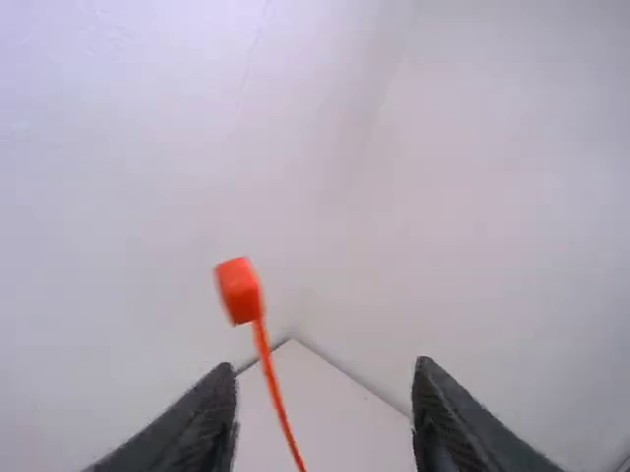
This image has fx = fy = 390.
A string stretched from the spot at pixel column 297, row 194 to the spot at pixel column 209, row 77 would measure 33.9 cm.
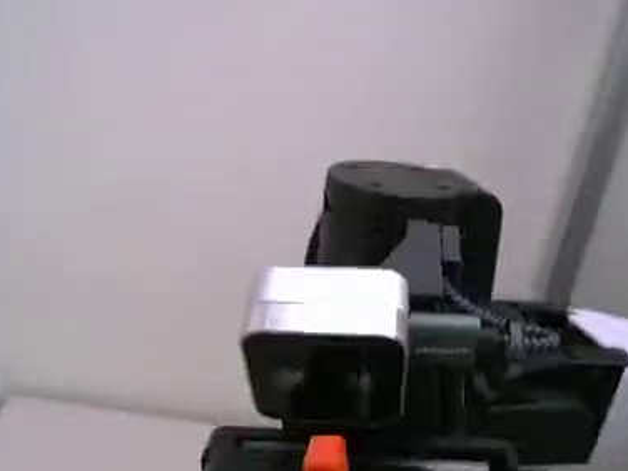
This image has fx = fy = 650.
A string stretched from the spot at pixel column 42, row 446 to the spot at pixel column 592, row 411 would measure 83.9 cm.
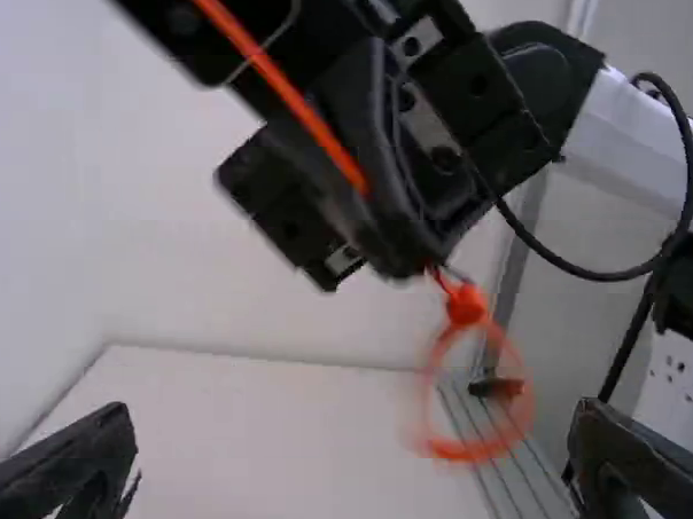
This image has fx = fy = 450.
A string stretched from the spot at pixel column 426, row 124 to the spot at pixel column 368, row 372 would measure 86.1 cm.
